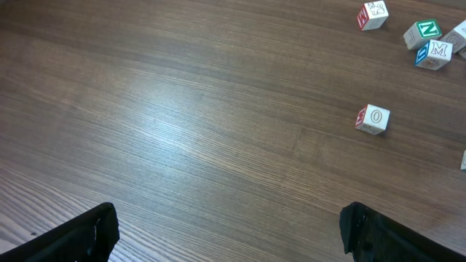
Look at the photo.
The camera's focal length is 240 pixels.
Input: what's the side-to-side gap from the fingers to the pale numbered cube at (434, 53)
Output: Right by 303 mm
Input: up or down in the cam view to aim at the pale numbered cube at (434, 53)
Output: Up
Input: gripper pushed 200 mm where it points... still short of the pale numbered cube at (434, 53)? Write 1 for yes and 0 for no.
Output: 1
